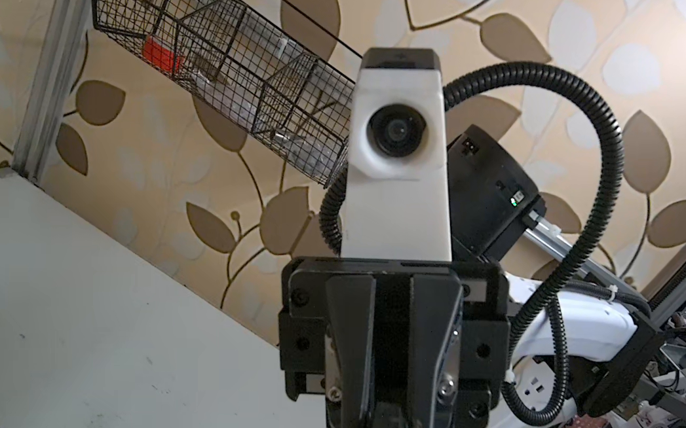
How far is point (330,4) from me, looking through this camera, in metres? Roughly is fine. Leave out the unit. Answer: 0.69
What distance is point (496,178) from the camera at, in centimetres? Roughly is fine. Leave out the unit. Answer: 24
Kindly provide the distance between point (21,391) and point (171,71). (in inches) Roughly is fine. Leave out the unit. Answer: 16
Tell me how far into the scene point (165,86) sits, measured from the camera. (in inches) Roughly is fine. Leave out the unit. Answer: 31
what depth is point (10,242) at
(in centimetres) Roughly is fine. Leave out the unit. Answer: 68
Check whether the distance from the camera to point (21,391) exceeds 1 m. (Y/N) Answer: N.
